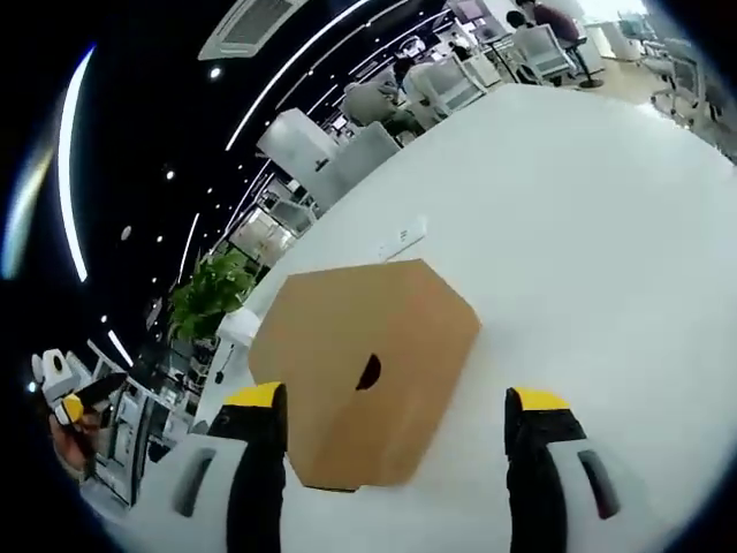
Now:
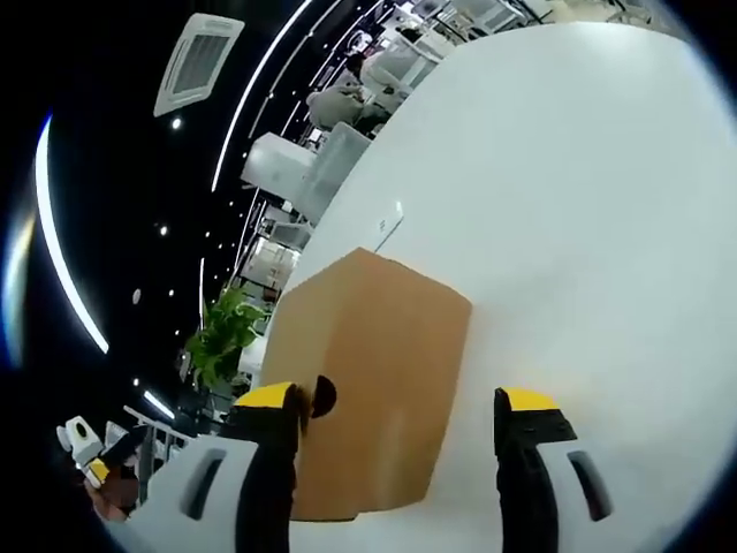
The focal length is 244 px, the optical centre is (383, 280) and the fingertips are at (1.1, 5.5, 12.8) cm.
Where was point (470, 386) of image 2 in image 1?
[468, 391]
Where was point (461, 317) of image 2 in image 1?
[472, 331]
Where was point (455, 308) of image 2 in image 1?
[470, 324]
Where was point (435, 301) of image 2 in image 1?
[458, 314]
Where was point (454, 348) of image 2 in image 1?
[462, 356]
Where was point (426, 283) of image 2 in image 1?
[456, 299]
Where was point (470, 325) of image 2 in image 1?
[476, 341]
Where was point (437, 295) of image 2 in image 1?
[460, 310]
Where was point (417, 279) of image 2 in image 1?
[449, 294]
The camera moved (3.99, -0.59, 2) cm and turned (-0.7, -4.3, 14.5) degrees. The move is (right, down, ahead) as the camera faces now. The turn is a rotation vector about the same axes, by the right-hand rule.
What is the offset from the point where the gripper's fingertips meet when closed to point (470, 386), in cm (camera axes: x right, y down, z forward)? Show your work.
In image 1: (468, 391)
Lens distortion: too large to triangulate
Estimated depth ≈ 13.5 cm
Right of the camera ≈ 5.5 cm
Down from the camera ≈ 6.7 cm
From the fingertips = (right, down, depth) - fingertips = (5.5, 6.7, 13.5) - (1.1, 5.5, 12.8) = (4.4, 1.2, 0.7) cm
Would closing now pinch that exact spot? maybe
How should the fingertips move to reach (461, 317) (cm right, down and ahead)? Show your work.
In image 1: (472, 331)
Lens distortion: too large to triangulate
Estimated depth ≈ 15.2 cm
Right of the camera ≈ 5.1 cm
Down from the camera ≈ 2.4 cm
From the fingertips = (right, down, depth) - fingertips = (5.1, 2.4, 15.2) - (1.1, 5.5, 12.8) = (4.0, -3.1, 2.4) cm
Would closing now pinch that exact spot? no
